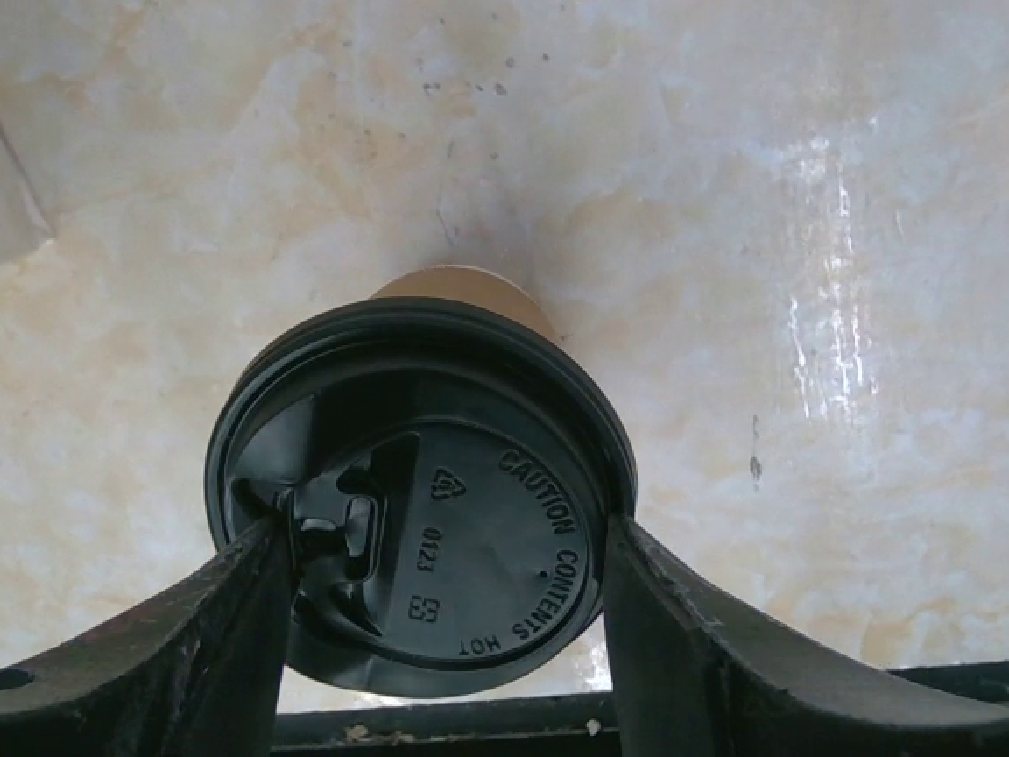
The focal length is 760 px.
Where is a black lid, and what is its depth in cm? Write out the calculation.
Pixel: (419, 430)
Opposite edges: (318, 318), (531, 670)
Span in the image = sqrt((531 - 318)^2 + (670 - 318)^2) = 411 px
True span: about 7.8 cm
Distance from the camera = focal length * true span / span in the image = 760 * 7.8 / 411 = 14.4 cm
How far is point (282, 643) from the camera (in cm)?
12.2
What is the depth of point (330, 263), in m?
0.247
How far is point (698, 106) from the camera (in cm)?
21.0
